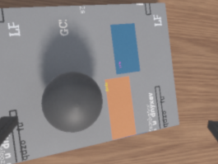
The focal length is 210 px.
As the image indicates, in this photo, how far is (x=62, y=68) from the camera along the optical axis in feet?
0.749

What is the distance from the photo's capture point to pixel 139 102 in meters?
0.255

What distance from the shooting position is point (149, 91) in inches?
10.16

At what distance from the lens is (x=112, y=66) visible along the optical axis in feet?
0.800

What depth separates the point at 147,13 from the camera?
0.254 meters

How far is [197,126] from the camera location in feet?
0.997

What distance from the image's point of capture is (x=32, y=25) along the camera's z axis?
21.8 cm

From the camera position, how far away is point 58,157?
0.251 m
